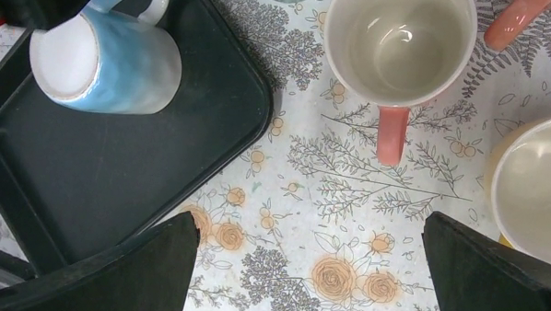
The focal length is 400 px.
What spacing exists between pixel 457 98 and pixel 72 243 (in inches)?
16.86

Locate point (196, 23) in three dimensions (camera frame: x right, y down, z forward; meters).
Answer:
(-0.071, -0.121, 0.379)

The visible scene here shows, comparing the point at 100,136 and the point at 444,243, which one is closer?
the point at 444,243

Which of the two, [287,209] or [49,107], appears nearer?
[287,209]

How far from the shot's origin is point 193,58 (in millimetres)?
383

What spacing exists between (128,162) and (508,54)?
1.182 feet

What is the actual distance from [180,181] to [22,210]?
0.213 meters

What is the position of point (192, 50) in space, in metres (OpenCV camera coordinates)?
(-0.077, -0.098, 0.383)

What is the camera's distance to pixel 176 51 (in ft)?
1.259

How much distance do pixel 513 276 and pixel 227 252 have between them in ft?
1.081

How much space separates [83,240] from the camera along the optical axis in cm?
45.7

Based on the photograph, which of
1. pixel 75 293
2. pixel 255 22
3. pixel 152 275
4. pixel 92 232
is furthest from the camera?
pixel 92 232

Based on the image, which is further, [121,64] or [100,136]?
[100,136]

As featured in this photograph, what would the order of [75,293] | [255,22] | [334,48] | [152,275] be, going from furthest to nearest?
[255,22], [334,48], [152,275], [75,293]

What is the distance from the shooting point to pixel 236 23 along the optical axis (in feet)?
1.196

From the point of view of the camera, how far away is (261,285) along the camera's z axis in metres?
0.374

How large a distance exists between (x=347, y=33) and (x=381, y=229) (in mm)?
165

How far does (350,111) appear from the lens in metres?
0.329

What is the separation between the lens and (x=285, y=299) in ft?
1.197

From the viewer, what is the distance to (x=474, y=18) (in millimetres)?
197

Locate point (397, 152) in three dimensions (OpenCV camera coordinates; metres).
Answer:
(0.074, -0.002, 0.237)

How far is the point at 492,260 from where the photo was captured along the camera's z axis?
0.290 feet

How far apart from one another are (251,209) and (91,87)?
16.4 cm
